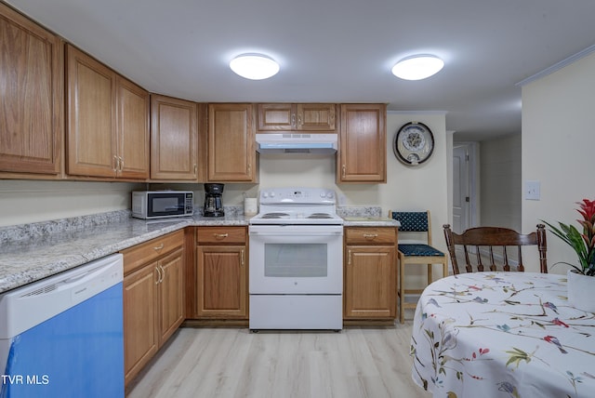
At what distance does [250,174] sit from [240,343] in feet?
4.79

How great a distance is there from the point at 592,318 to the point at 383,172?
1.96m

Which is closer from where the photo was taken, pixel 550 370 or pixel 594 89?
pixel 550 370

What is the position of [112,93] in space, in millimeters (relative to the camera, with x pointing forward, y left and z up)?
(2000, 1306, 747)

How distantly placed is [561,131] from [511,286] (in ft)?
4.78

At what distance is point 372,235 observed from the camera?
244cm

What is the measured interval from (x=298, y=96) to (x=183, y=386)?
2.33 meters

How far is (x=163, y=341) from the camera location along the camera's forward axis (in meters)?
2.02

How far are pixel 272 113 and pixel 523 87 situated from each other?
2.08m

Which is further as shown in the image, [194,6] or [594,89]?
[594,89]

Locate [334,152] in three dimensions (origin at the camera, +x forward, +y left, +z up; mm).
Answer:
(2887, -375, 470)

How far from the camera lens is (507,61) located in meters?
1.87

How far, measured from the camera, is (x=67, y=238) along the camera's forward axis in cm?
165

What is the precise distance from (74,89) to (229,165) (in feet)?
4.23

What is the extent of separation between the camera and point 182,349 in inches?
84.8

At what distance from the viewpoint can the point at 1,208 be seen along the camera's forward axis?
5.00 ft

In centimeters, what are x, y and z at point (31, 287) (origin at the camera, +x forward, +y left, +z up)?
(100, 94, -31)

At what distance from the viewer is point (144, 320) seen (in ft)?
5.90

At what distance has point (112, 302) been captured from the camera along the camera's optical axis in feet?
4.62

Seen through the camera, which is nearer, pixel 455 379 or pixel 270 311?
pixel 455 379

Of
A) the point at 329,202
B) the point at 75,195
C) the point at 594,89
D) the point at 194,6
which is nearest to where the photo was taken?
the point at 194,6

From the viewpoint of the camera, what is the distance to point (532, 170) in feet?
7.06

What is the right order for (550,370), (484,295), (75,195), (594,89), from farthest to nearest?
(75,195) > (594,89) > (484,295) > (550,370)
